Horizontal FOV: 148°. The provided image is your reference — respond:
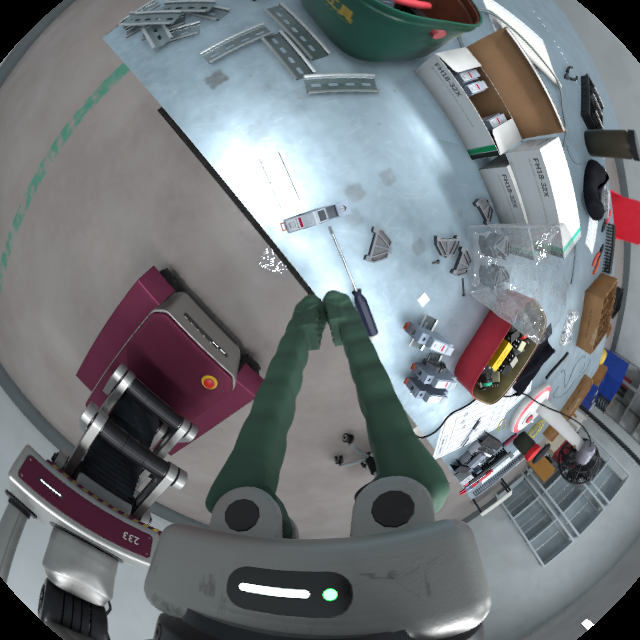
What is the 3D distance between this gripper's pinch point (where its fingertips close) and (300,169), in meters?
0.221

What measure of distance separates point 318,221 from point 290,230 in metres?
0.041

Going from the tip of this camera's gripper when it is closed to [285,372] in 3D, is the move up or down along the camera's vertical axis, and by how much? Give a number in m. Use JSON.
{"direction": "down", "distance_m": 0.029}

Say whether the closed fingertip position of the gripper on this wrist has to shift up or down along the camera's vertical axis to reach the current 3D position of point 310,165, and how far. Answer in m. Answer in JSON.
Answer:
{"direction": "up", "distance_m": 0.196}

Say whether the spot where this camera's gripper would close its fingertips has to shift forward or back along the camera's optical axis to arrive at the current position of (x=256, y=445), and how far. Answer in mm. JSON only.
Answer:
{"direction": "back", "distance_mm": 106}

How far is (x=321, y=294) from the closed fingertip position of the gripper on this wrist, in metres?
0.183

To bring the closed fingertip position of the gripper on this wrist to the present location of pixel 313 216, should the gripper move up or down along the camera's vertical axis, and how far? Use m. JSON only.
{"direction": "up", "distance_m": 0.094}

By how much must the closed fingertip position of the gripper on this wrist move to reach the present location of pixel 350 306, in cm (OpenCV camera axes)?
(1.6, -0.2, -2.2)

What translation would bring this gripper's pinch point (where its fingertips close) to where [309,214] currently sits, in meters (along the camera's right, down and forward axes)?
(-0.014, -0.097, 0.056)

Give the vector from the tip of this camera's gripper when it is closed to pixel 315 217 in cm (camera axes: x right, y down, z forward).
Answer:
(-0.8, -9.4, 5.5)

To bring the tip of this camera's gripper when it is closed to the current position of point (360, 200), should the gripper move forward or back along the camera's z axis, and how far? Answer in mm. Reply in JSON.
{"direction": "forward", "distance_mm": 138}

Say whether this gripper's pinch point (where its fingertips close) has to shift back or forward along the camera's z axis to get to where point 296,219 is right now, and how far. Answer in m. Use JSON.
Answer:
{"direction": "forward", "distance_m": 0.074}

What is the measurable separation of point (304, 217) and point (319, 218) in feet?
0.051

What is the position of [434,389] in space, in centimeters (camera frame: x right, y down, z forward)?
(21.6, 13.1, 42.0)

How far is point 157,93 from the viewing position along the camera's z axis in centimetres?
18.9

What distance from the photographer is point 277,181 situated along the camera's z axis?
11.11 inches

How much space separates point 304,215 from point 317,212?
0.014 meters

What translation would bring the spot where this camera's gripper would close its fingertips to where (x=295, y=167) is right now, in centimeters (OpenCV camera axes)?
(-3.5, -19.2, 10.6)

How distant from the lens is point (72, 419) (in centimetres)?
88.2

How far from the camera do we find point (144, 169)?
0.587 meters
